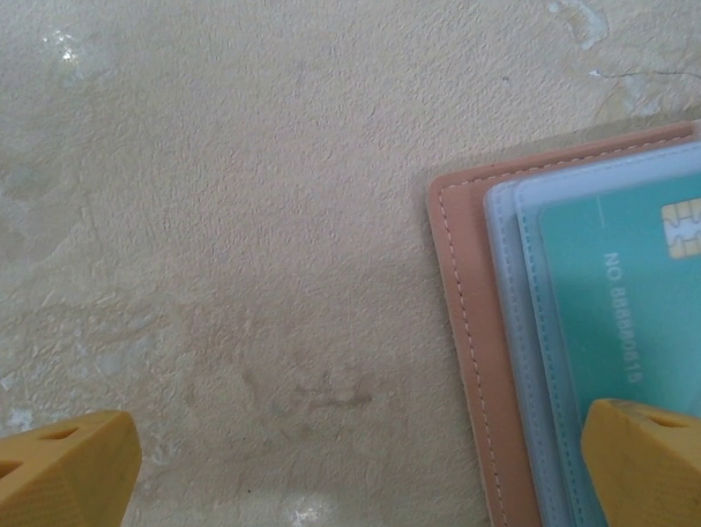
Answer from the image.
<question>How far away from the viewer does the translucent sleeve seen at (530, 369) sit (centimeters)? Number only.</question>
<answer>10.3</answer>
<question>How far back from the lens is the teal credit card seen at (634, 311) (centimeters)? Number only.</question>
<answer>9.2</answer>
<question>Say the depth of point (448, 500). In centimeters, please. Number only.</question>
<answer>10.5</answer>
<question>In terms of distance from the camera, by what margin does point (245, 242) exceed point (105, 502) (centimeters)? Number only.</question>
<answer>2.6</answer>
